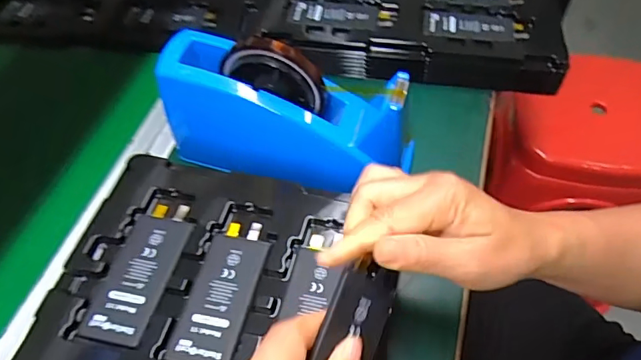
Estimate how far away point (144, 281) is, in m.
0.340
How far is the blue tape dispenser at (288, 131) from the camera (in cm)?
41.1
